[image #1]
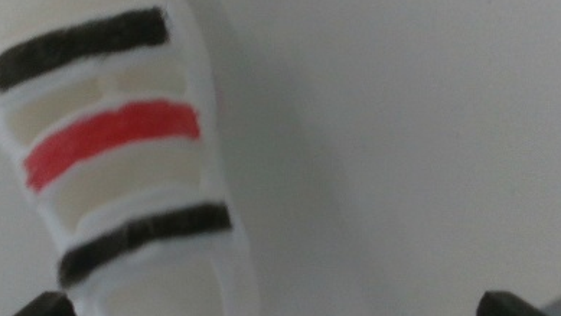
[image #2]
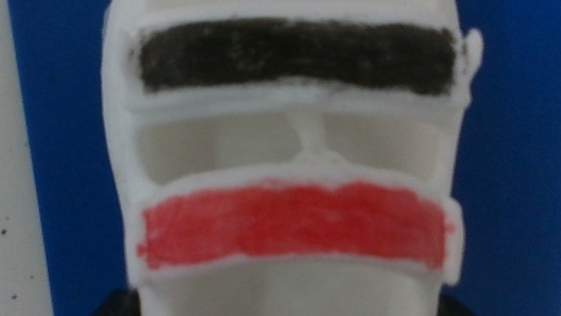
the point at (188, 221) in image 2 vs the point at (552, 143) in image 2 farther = The point at (552, 143) in image 2
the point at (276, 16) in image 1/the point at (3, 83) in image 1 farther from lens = The point at (276, 16) in image 1
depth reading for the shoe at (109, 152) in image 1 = 15.2 cm
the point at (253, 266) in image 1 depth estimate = 20.4 cm
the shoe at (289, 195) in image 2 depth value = 9.4 cm
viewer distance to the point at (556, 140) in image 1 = 22.3 cm
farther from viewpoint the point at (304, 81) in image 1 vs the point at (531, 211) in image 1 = The point at (531, 211) in image 1
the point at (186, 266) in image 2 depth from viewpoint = 9.6 cm
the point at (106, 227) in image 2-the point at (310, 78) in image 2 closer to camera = The point at (310, 78) in image 2
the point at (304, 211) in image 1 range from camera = 20.5 cm
